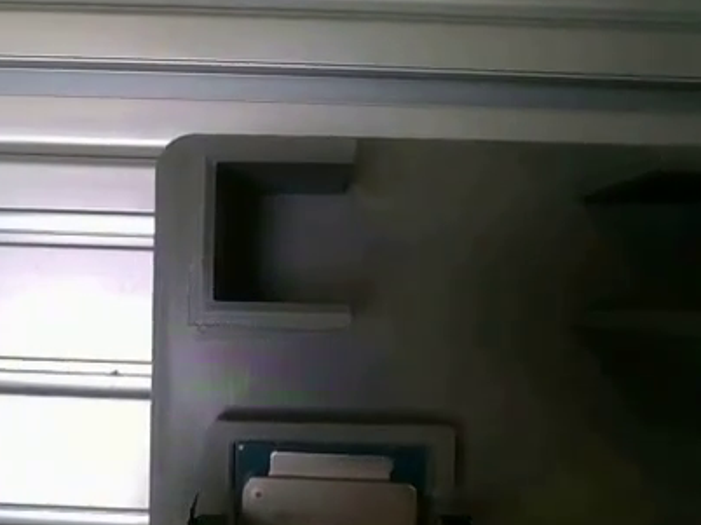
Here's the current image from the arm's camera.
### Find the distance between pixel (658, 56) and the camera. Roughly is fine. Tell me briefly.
Maybe 0.19 meters.

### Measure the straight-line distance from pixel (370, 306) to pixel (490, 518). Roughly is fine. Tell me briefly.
Roughly 0.06 meters.

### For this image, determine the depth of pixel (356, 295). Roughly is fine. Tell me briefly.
0.18 meters or so.

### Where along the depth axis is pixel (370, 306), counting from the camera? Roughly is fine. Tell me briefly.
Approximately 0.18 meters.

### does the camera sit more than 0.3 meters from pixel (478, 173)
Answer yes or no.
No

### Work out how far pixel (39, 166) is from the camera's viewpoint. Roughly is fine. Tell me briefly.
It's about 0.18 meters away.

